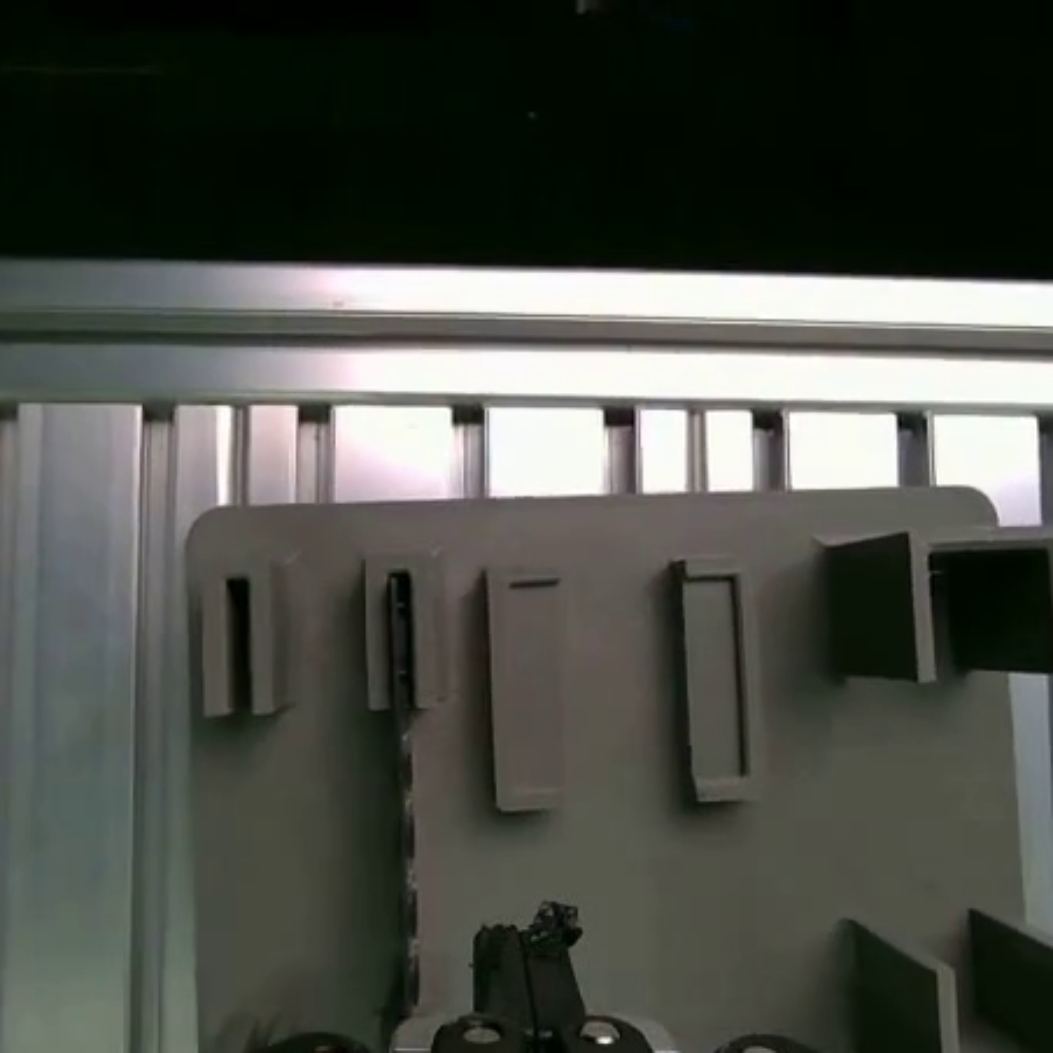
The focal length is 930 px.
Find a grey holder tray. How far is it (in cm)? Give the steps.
Location: (716, 721)
Edges: (197, 822), (1014, 802)
Span in the image = √((1014 − 197)² + (822 − 802)²) = 817 px
Actual span ≈ 20.7 cm
Distance = focal length × actual span ÷ span in the image = 930 × 20.7 ÷ 817 = 23.6 cm
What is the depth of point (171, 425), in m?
0.24
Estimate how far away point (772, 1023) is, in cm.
22.9
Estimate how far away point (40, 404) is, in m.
0.23
